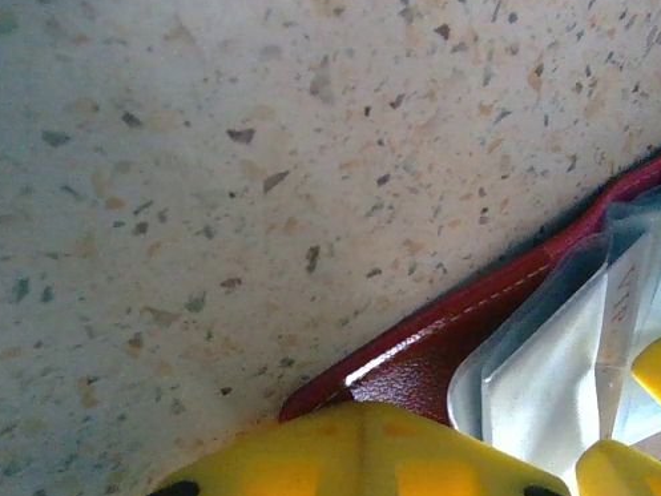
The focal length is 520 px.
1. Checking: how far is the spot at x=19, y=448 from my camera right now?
6.3 cm, roughly.
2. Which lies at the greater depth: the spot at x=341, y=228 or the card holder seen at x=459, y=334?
The card holder seen at x=459, y=334 lies farther out.
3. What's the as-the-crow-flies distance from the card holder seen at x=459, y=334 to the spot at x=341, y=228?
Roughly 3.7 cm.
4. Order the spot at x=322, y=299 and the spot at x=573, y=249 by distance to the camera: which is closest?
Going with the spot at x=322, y=299.
